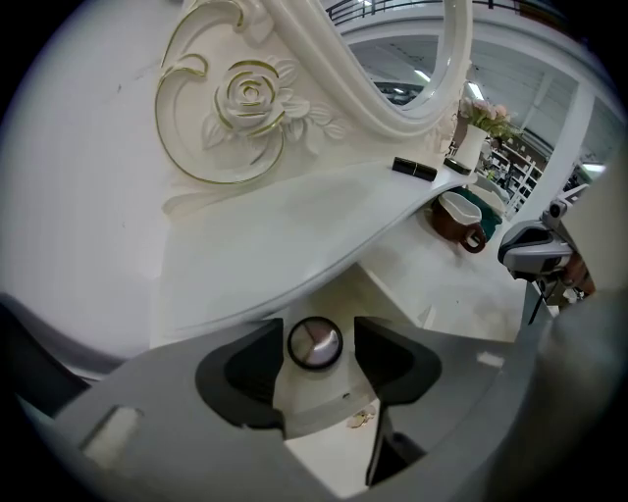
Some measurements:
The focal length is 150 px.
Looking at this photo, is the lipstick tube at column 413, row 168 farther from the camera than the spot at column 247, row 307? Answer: yes
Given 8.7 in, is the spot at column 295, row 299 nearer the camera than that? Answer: yes
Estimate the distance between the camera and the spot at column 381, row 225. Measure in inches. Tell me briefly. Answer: About 4.9 in from the camera.
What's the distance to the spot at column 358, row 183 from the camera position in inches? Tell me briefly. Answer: Maybe 7.0 in.
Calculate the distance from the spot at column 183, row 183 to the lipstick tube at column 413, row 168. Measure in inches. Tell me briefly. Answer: My estimate is 12.0 in.
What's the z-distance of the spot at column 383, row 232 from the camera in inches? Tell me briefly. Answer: 4.8 in or so.
